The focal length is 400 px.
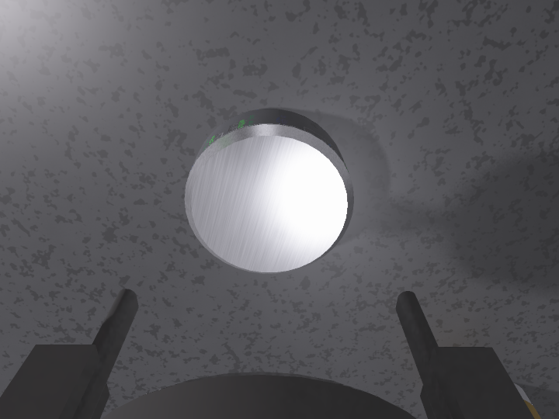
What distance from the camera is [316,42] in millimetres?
195

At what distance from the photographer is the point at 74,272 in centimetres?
25.9

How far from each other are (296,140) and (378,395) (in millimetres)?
239

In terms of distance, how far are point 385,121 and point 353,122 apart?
0.67 inches

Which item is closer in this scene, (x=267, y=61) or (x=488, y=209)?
(x=267, y=61)

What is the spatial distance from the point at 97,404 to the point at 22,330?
0.216 meters

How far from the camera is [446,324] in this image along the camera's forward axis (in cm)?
28.7

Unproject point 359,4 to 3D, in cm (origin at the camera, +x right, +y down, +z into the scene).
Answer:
(3.7, -9.6, 18.8)

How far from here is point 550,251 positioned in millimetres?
258

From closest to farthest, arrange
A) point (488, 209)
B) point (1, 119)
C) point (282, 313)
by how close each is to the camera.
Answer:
point (1, 119), point (488, 209), point (282, 313)

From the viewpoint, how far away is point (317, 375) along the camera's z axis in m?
0.311

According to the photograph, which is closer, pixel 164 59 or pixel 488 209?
pixel 164 59

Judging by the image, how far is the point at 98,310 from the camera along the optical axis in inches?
10.83

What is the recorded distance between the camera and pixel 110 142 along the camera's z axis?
0.218m

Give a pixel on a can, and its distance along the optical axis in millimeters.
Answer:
[269, 192], 195 millimeters

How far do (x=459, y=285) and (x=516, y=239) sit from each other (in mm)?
46

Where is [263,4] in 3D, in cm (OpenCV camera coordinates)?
(-0.7, -9.5, 18.7)

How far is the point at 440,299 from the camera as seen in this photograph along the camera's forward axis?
0.904 feet
